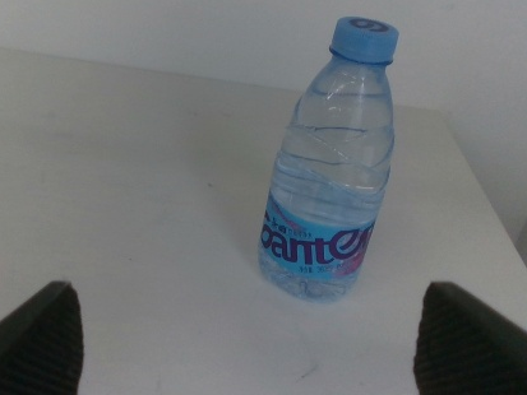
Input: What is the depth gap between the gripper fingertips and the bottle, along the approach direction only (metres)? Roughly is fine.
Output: 0.18 metres.
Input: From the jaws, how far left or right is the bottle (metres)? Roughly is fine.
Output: Right: 0.05 metres.
